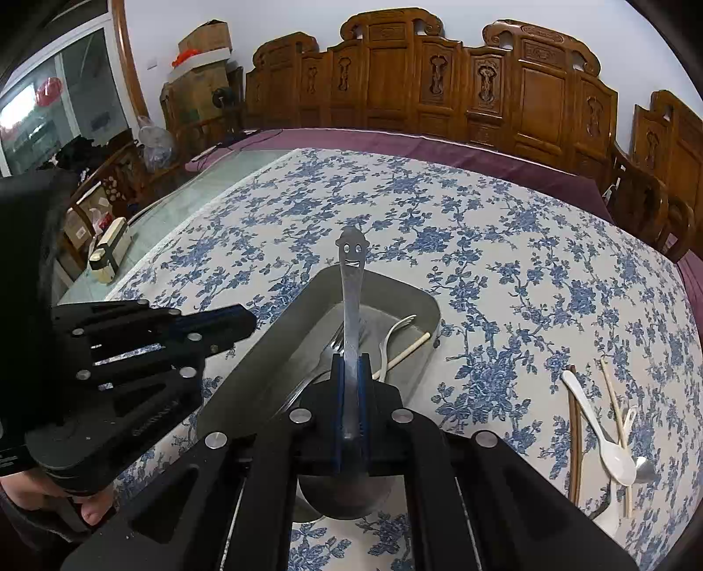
(1) Could you figure out which of the flowered bench at pixel x=505, y=246 and the gray tray at pixel x=422, y=303 is farther away?
(1) the flowered bench (2) the gray tray
Solution: (1)
(2) Could you figure out which of the metal spoon at pixel x=352, y=308 and pixel x=391, y=117 is farther away?
(1) the metal spoon at pixel x=352, y=308 (2) pixel x=391, y=117
Solution: (2)
(3) Could you figure out which of pixel x=517, y=446 and pixel x=436, y=267 is farther away?
(1) pixel x=517, y=446 (2) pixel x=436, y=267
Solution: (2)
(4) Could you figure out which of pixel x=486, y=151 and pixel x=190, y=246 is farther away?
(1) pixel x=190, y=246 (2) pixel x=486, y=151
Solution: (2)
(5) The metal spoon at pixel x=352, y=308 from the flowered bench at pixel x=505, y=246, distance?
(1) 0.168 m (2) 0.297 m
Solution: (2)
(6) how far away is pixel x=356, y=148 from the camera in this shot
(1) 1.402 m (2) 0.943 m
Solution: (2)
(7) Checking: how far is pixel x=464, y=111 from my camera right now?
(1) 0.869 m (2) 1.699 m
Solution: (1)
